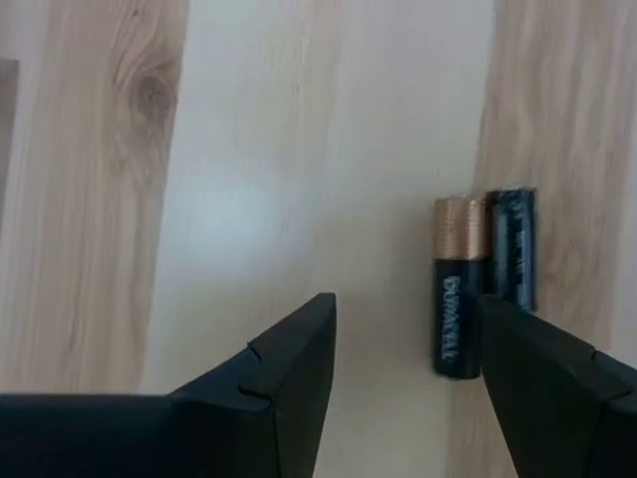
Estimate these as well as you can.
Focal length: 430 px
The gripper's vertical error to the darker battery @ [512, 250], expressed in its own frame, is 0.6 inches up.
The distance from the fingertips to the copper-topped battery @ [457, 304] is 0.5 inches.
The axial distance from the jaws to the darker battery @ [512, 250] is 0.3 inches.
